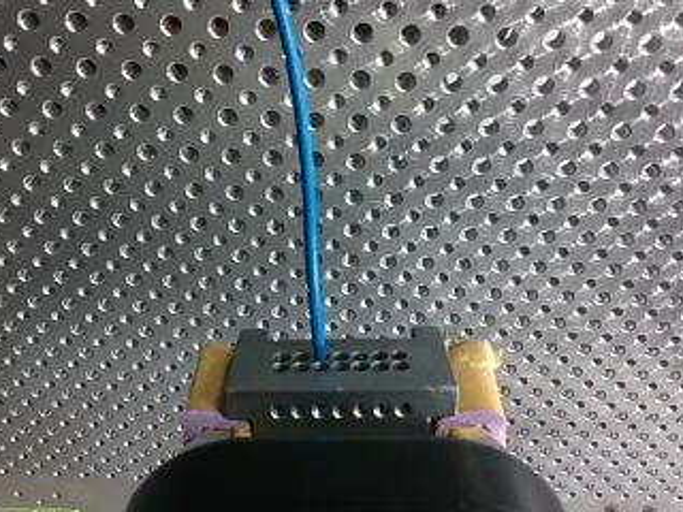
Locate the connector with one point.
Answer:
(338, 393)

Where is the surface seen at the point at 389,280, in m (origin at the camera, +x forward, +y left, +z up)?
(0.353, -0.026, -0.014)

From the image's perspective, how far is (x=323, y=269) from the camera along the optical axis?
34.9 cm

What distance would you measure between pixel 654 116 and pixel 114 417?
36.7cm

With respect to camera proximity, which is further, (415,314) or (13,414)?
(13,414)

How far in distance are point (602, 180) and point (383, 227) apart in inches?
4.26

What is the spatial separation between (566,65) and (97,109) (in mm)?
210

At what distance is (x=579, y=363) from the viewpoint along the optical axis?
1.274ft

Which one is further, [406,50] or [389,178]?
[389,178]

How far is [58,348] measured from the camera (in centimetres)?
39.2

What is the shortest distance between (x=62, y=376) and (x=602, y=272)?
1.085ft

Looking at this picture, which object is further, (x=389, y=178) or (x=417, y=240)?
(x=417, y=240)

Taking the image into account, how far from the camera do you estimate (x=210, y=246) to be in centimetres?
34.1

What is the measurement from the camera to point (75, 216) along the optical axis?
0.332 m

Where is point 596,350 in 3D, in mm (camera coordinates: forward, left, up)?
(381, -151, -56)

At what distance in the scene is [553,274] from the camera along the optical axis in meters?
0.347

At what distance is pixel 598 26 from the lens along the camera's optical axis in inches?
10.56

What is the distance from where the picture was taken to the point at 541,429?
428 mm
